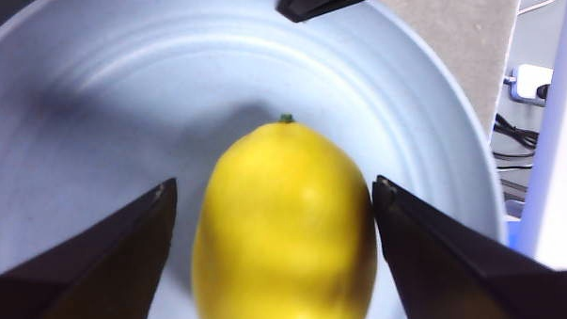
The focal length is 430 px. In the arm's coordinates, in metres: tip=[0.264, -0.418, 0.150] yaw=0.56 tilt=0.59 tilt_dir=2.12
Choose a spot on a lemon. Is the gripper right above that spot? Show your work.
Lemon: pixel (284, 257)
Where the gripper would land: (275, 191)
Gap right in the image ≈ 0.002 m
Gap up in the image ≈ -0.017 m
Image right, in the arm's axes = (cos(yaw), sin(yaw)) = (cos(0.56), sin(0.56)) = (0.847, 0.531)
Image up, in the arm's axes = (-sin(yaw), cos(yaw)) = (-0.531, 0.847)
Move = gap right × image right + gap up × image up = 0.002 × (0.847, 0.531) + (-0.017) × (-0.531, 0.847) = (0.011, -0.013) m
Goal = tip + move = (0.264, -0.418) + (0.011, -0.013) = (0.275, -0.431) m
Length of the move = √(0.011² + (-0.013)²) = 0.017 m
Lined up (within 0.02 m)? 0.017 < 0.02, so yes
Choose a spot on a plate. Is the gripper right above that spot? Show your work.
Plate: pixel (115, 87)
Where the gripper would land: (275, 191)
Gap right in the image ≈ -0.067 m
Gap up in the image ≈ 0.046 m
Image right, in the arm's axes = (cos(yaw), sin(yaw)) = (cos(0.56), sin(0.56)) = (0.847, 0.531)
Image up, in the arm's axes = (-sin(yaw), cos(yaw)) = (-0.531, 0.847)
Move = gap right × image right + gap up × image up = -0.067 × (0.847, 0.531) + 0.046 × (-0.531, 0.847) = (-0.081, 0.003) m
Goal = tip + move = (0.264, -0.418) + (-0.081, 0.003) = (0.183, -0.415) m
Length of the move = √((-0.081)² + 0.003²) = 0.081 m
Lined up (within 0.02 m)? 0.081 ≥ 0.02, so no
